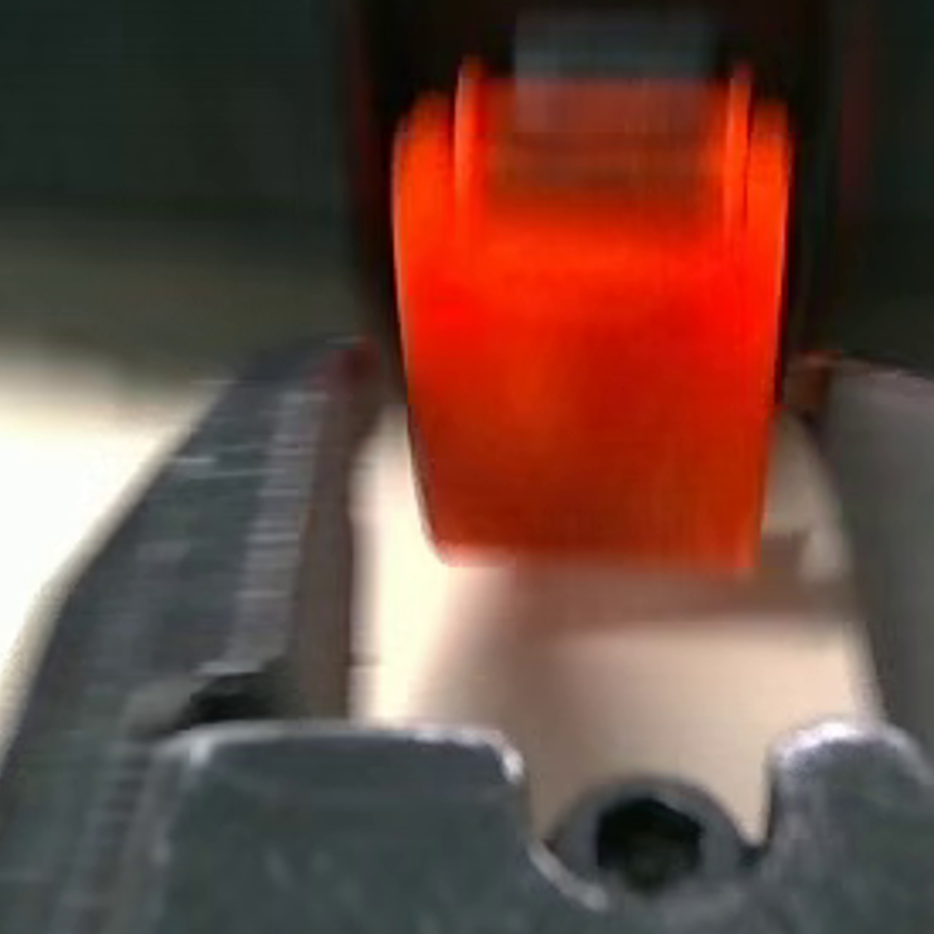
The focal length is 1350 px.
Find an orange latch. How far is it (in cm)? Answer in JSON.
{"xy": [589, 222], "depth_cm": 9.3}
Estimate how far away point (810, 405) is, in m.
0.107
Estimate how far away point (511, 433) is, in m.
0.103
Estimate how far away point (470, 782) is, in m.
0.055
